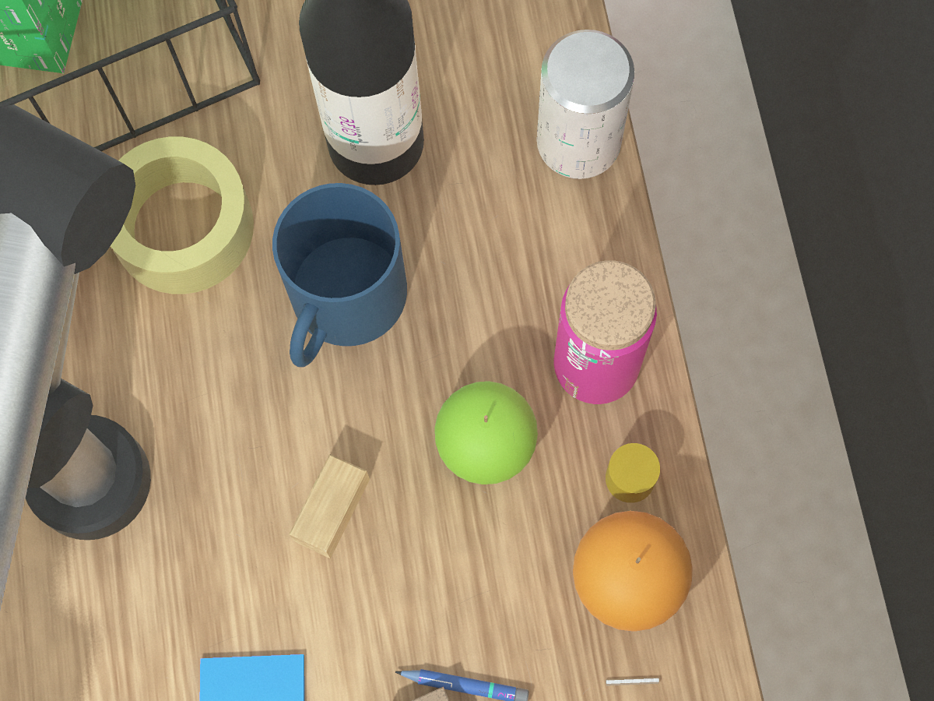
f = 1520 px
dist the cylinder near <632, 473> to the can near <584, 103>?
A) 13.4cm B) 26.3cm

B

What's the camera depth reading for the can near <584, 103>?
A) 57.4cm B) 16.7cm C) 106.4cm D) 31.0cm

C

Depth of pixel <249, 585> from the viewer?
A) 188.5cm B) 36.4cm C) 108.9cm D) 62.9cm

C

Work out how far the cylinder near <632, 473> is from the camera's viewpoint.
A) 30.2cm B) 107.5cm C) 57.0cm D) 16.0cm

B

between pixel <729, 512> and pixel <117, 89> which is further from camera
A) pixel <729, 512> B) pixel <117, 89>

A

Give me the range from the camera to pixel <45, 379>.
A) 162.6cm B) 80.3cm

B

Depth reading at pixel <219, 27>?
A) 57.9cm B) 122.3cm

B

